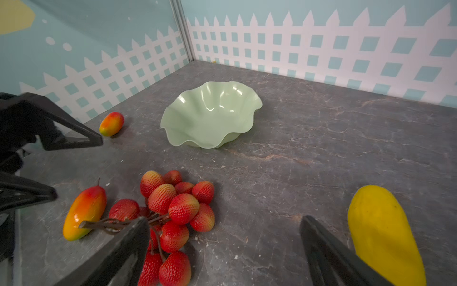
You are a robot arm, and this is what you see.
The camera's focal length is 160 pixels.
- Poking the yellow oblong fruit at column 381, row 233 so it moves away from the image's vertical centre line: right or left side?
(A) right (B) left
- B
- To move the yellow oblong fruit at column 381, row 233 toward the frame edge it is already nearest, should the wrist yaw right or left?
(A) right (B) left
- B
